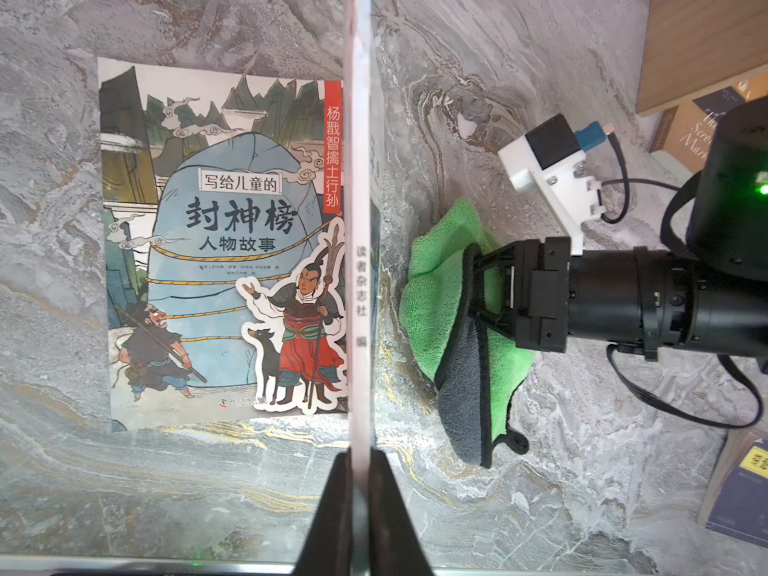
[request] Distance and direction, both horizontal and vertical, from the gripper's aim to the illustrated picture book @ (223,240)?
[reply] 10.6 centimetres to the left, 0.4 centimetres up.
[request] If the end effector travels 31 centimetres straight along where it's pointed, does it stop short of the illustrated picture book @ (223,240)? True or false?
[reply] False.
